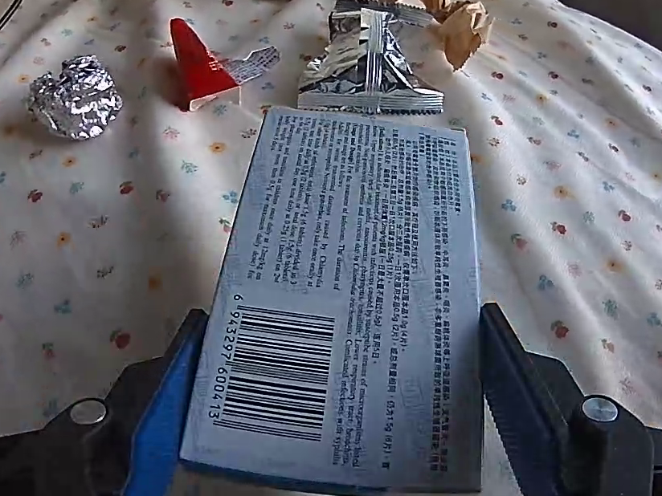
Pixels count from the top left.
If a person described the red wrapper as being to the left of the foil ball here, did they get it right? no
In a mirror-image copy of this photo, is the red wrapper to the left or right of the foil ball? left
